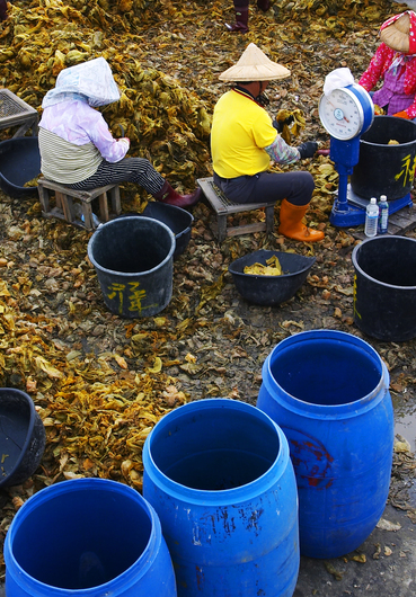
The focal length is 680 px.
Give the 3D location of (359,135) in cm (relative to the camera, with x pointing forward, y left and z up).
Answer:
(597, -132, 143)

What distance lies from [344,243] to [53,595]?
4569mm

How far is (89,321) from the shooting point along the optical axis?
18.5 feet

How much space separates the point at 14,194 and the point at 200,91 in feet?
8.92

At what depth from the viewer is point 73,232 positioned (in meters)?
6.32

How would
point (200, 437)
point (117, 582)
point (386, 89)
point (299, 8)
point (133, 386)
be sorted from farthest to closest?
point (299, 8)
point (386, 89)
point (133, 386)
point (200, 437)
point (117, 582)

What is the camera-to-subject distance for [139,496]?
309cm

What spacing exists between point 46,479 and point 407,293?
290 cm

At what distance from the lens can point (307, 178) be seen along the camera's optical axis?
603 cm

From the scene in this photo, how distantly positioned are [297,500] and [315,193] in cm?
420

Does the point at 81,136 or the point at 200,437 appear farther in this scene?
the point at 81,136

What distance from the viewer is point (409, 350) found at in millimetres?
5478

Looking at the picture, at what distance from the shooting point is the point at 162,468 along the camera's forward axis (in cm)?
372

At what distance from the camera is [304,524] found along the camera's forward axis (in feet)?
12.5

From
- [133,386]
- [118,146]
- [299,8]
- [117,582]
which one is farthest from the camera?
[299,8]

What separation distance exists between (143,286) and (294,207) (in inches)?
68.6

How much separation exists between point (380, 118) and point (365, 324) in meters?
2.36

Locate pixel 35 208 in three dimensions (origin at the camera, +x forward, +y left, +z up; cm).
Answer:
(658, 170, 88)

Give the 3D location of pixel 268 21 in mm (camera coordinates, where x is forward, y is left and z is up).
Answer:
(10192, -925, 4209)

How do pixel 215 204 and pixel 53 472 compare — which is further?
pixel 215 204

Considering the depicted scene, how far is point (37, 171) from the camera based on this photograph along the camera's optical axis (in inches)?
272

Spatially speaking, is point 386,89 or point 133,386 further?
point 386,89

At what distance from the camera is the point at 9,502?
424cm
